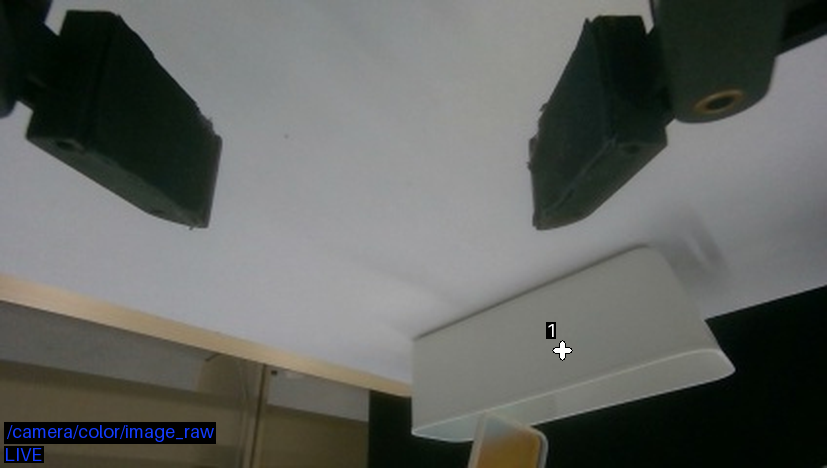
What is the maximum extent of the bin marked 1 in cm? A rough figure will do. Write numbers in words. twenty-five centimetres
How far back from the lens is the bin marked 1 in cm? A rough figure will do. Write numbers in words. thirty-four centimetres
